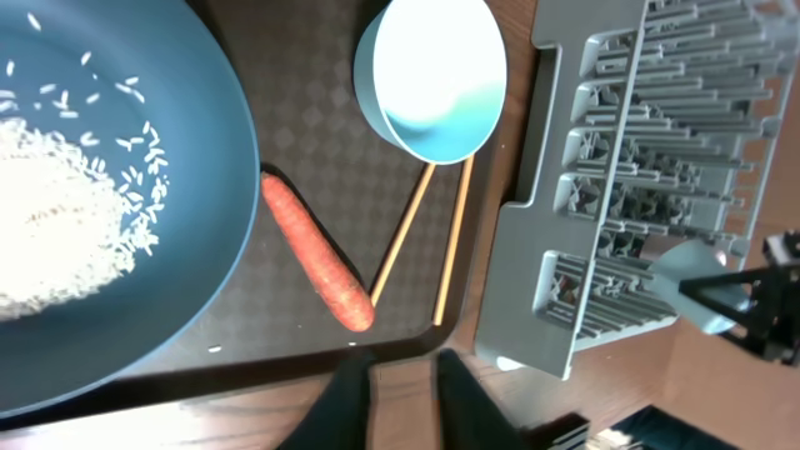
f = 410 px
Exercise: find the lateral displacement from the fingertips to the carrot at (315, 254).

Left: 57 mm.

What is the remaining forward travel for the fingers to reach the carrot at (315, 254)?

161 mm.

What planar move lines the claw up with the pale blue bowl at (431, 78), no forward motion?

Right: 23 mm, then up: 37 mm.

What advance is still needed to bring the fingertips level with the pale blue bowl at (431, 78)?

263 mm.

